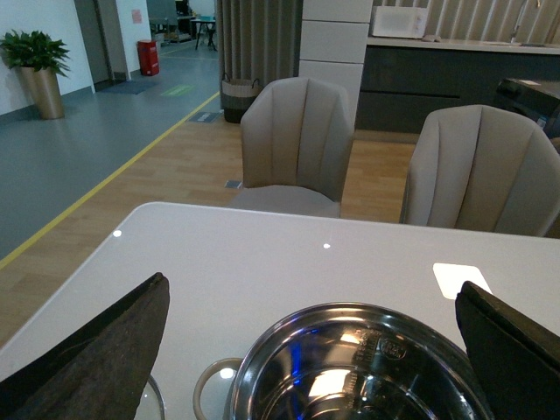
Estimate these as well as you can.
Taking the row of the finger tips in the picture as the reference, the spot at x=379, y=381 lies below it.
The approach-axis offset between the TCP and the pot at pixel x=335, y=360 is 17.2cm.
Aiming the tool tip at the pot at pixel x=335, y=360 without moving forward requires 5.3cm right and 26.0cm down.
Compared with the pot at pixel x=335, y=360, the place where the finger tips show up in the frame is higher.
